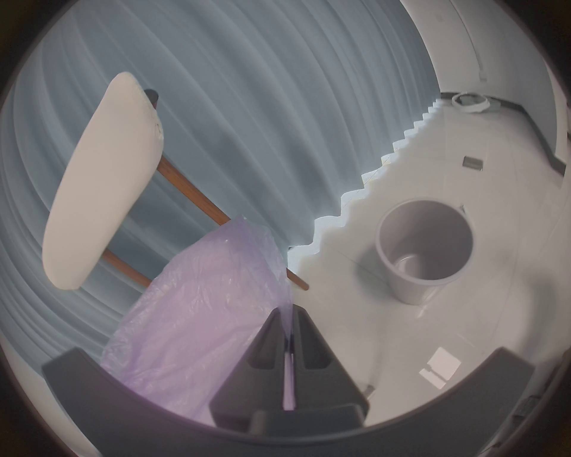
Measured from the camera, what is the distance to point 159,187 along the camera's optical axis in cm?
34.4

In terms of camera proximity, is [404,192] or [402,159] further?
[402,159]

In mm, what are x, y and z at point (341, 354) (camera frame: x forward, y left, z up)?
(355, -163, -363)

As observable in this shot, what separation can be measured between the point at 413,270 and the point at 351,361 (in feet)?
1.07

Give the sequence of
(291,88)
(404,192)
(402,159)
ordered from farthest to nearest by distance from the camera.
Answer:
(402,159) > (404,192) > (291,88)

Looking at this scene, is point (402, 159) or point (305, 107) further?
point (402, 159)

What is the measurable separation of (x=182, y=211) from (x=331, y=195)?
548 mm

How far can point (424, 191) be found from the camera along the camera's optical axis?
543 mm

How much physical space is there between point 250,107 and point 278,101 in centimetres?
9.5

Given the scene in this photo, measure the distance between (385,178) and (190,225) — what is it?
3.103ft

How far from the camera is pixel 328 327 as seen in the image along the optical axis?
430mm

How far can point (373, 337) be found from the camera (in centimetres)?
34.3

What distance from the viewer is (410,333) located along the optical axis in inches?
11.45

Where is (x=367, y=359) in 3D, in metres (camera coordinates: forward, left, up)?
(0.309, -0.223, -0.357)

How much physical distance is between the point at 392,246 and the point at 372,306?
197 mm

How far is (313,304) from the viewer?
514 mm

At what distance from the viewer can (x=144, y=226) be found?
0.33 meters

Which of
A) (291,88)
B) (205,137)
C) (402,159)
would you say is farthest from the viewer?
(402,159)

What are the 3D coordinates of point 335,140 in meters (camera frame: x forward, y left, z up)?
(0.564, -0.209, 0.364)

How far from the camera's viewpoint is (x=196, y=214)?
41.5 cm

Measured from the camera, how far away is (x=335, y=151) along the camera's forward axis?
0.59m

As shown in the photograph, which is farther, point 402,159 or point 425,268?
point 402,159

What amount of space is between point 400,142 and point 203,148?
47.56 inches
